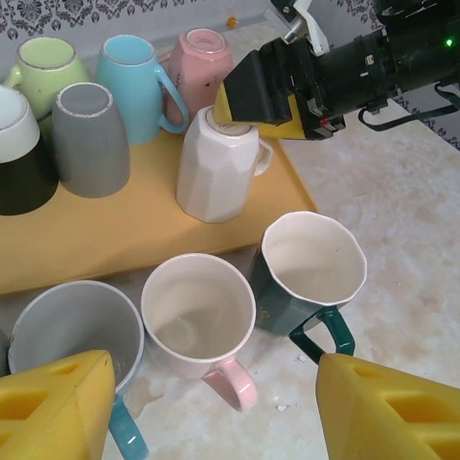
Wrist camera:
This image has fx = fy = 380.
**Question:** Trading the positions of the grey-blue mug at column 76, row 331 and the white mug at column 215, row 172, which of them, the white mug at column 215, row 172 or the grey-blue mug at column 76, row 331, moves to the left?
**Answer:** The white mug

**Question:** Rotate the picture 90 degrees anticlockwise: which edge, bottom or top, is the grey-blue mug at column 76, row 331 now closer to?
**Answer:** Bottom

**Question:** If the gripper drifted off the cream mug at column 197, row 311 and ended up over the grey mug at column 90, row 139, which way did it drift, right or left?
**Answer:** Left

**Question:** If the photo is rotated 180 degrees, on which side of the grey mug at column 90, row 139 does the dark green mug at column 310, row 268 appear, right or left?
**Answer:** Left

